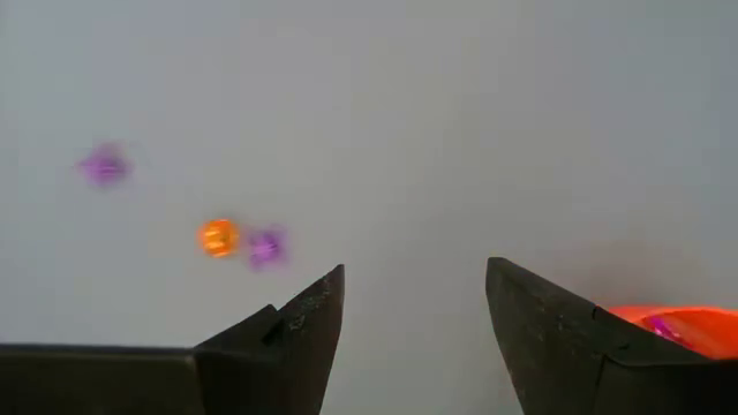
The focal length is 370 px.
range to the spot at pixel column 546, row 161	21.6 cm.
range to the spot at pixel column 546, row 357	7.4 cm.
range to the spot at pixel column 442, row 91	22.4 cm.
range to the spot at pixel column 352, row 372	23.1 cm.
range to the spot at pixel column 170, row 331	24.9 cm.
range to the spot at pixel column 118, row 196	25.4 cm.
